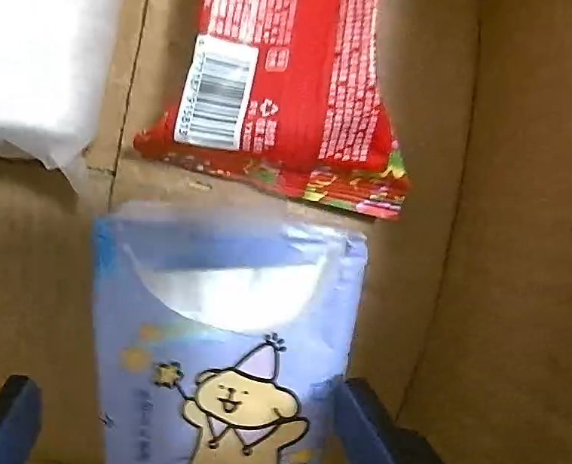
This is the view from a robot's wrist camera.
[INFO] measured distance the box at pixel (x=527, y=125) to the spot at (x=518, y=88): 1.4 centimeters
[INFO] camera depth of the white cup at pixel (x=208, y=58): Not in view
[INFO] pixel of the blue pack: (x=219, y=374)
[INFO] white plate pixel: White plate not found
